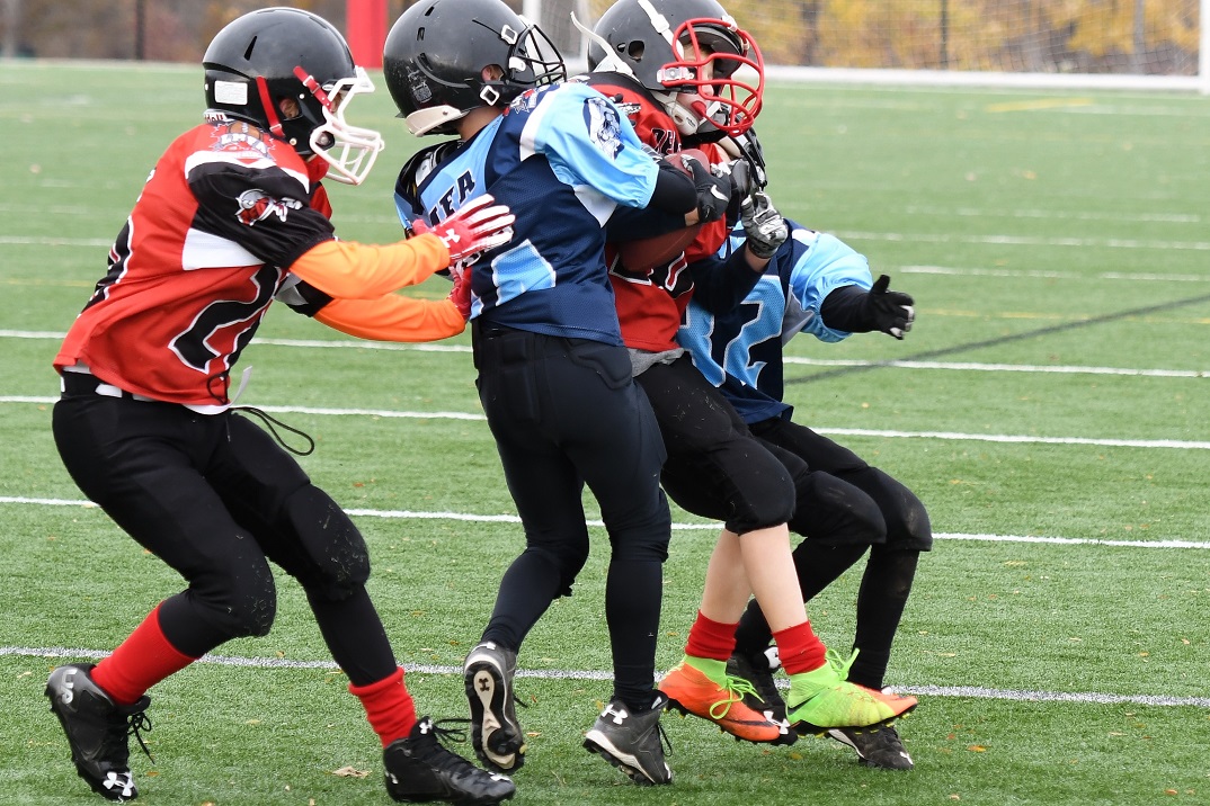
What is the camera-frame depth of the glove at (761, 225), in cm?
912.0
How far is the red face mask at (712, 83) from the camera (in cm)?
907.0
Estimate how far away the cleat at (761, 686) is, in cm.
955.0
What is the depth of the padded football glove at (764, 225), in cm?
912.0
